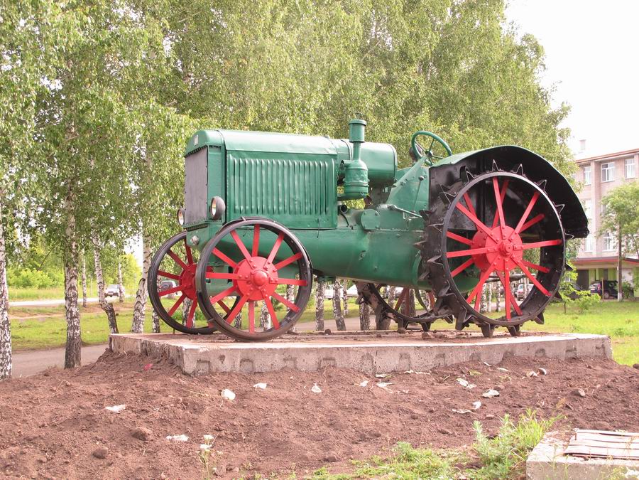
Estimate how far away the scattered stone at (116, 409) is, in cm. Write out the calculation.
Endpoints: (105, 409), (126, 406)
Actual span ≈ 17.1 cm
Apparent span = √((126 - 105)² + (409 - 406)²) = 21 px
Focal length ≈ 700 px
Depth = focal length × actual span / apparent span = 700 × 17.1 / 21 = 570.0 cm
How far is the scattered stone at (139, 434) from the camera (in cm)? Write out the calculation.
Endpoints: (131, 431), (151, 436)
Actual span ≈ 15.1 cm
Apparent span = √((151 - 131)² + (436 - 431)²) = 21 px
Depth = focal length × actual span / apparent span = 700 × 15.1 / 21 = 503.3 cm
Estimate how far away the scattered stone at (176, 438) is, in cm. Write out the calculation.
Endpoints: (165, 437), (189, 437)
Actual span ≈ 17.0 cm
Apparent span = 189 - 165 = 24 px
Depth = focal length × actual span / apparent span = 700 × 17.0 / 24 = 495.8 cm
